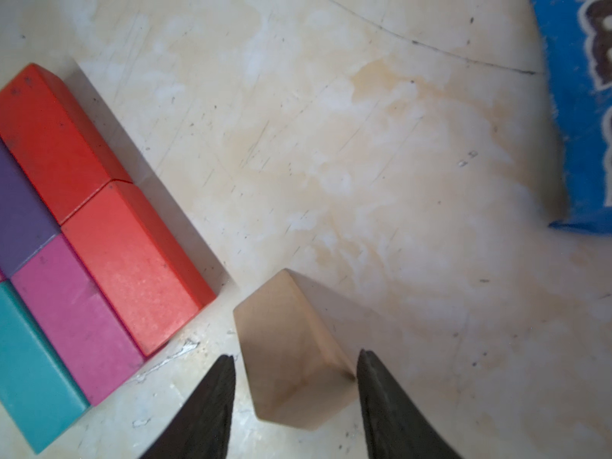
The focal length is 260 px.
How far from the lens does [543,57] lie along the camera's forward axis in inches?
4.33

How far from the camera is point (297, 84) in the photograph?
0.113 m

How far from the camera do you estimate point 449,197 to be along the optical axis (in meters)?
0.111

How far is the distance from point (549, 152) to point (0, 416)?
0.266 meters

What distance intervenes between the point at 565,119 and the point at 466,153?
3.4 cm

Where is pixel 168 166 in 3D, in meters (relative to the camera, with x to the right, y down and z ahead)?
(-0.063, -0.027, 0.114)

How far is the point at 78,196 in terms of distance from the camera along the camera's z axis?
100 mm

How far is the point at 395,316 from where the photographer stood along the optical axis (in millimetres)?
112

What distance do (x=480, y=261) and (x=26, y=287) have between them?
7.35 inches

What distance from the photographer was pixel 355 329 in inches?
4.41

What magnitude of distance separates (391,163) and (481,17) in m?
0.070

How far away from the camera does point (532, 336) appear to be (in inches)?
4.34

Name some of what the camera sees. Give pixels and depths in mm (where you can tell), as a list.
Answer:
- flat rectangle [56, 245]: 100 mm
- tan block [291, 349]

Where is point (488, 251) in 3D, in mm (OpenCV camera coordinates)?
(75, 8, 111)

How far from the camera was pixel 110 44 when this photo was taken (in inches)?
4.51
